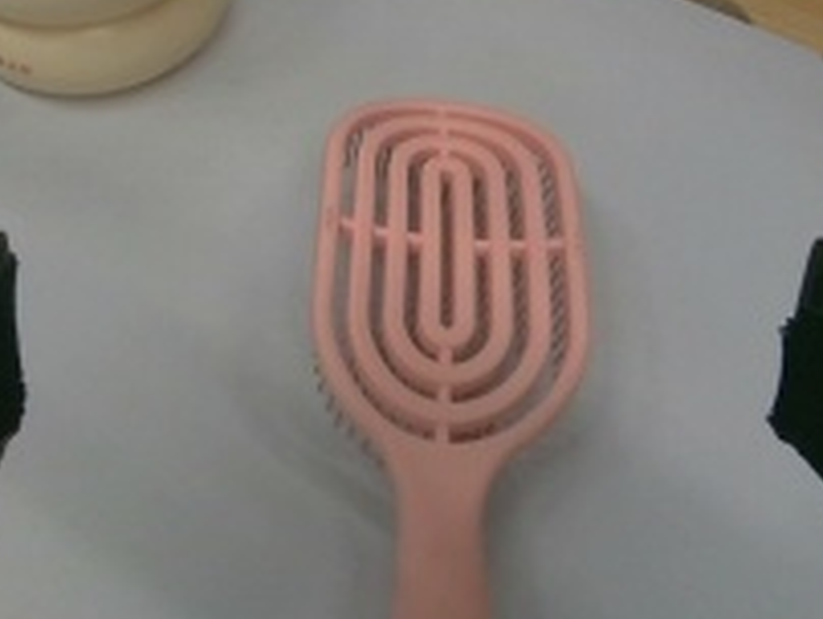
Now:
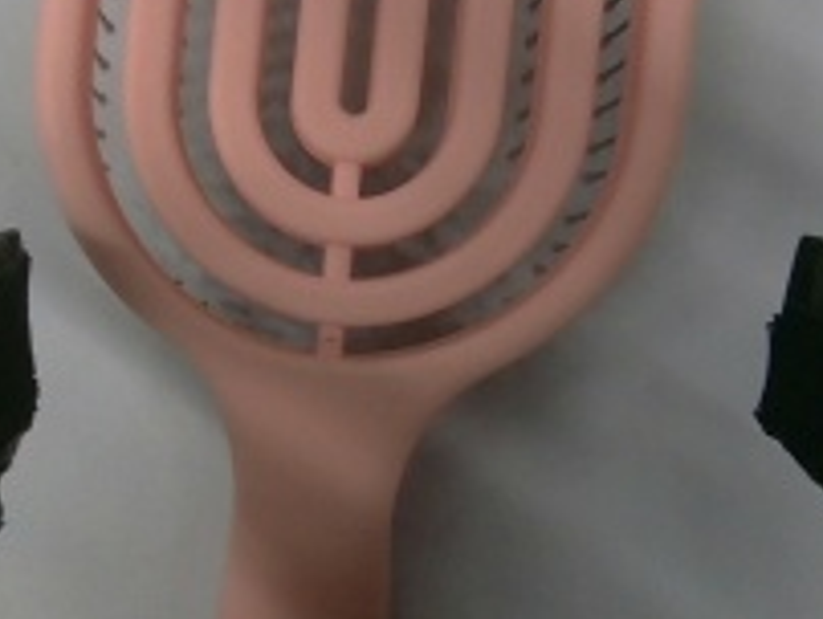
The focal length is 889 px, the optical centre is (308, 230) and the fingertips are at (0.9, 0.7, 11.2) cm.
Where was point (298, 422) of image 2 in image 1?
[429, 477]
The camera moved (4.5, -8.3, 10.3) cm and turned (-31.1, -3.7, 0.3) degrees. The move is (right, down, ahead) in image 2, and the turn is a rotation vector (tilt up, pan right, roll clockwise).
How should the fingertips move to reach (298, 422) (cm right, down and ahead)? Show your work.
Match in image 1: (429, 477)
Lens distortion: small
Corrected for the turn = (429, 477) rotated by (31.1, 3.7, -0.3) degrees = (490, -19)
Parallax in y = -19 - 422 = -441 px
Pixels from centre = -19 - 230 = -249 px
Depth = (focal length * move down - pixels from centre * move ahead) / parallax = (889 * (-8.3) - (-249) * 10.3) / (-441) = (-7378.7 - (-2564.7)) / (-441) = -4814 / (-441) = 10.9 cm
Right of the camera = (x - centre x) * depth / focal length = (298 - 308) * 10.9 / 889 = -0.1 cm
Down from the camera = (y - centre y) * depth / focal length = (422 - 230) * 10.9 / 889 = 2.4 cm
Offset = (right, down, depth) - fingertips = (-0.1, 2.4, 10.9) - (0.9, 0.7, 11.2) = (-1.0, 1.7, -0.3) cm
Between the fingers? maybe
